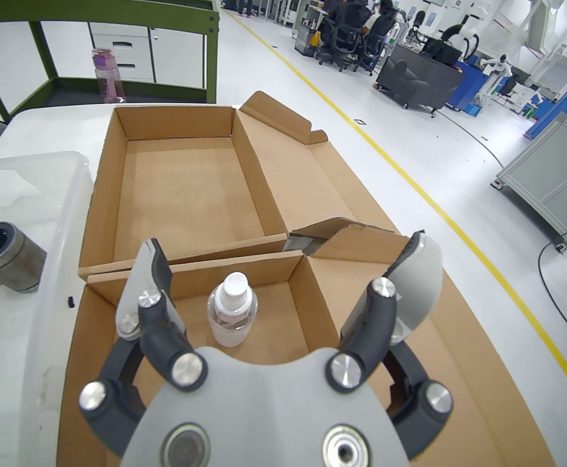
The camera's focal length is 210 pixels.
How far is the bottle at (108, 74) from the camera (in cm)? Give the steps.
Real size ≈ 7.5 cm
Opposite edges: (97, 78), (119, 72)
Apparent size = √((119 - 97)² + (78 - 72)²) = 23 px
Distance from the camera = focal length · real size / apparent size = 210 · 7.5 / 23 = 68.5 cm
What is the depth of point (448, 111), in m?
3.744
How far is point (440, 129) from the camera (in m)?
2.906
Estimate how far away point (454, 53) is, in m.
2.664
